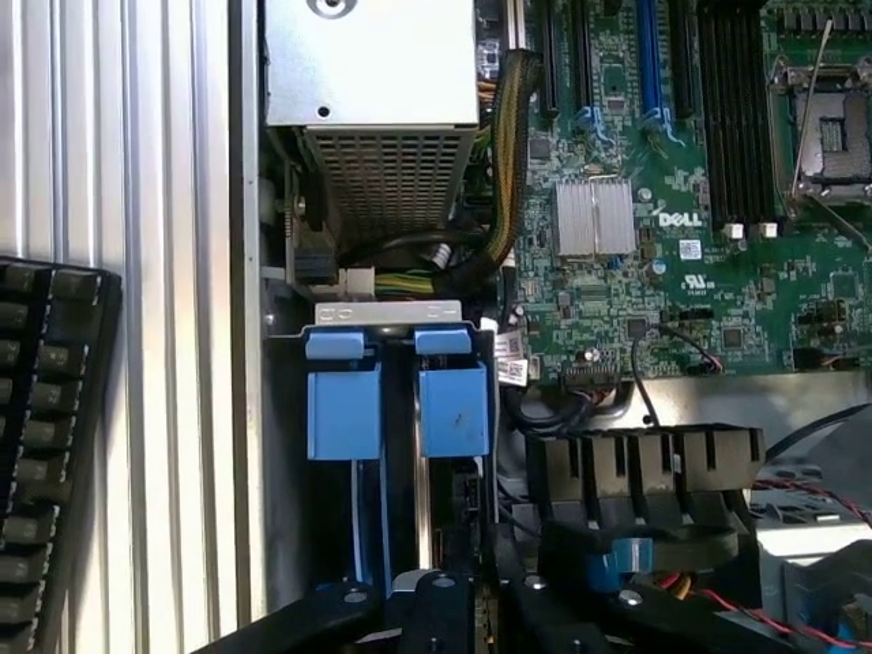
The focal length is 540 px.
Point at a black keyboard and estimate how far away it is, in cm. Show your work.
Location: (59, 309)
Opposite edges: (60, 266), (60, 617)
Apparent size = 617 − 266 = 351 px
Actual size ≈ 18.7 cm
Depth = focal length × actual size ÷ apparent size = 540 × 18.7 ÷ 351 = 28.8 cm
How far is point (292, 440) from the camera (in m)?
0.174
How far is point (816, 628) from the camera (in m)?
0.197
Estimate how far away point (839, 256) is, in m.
0.316
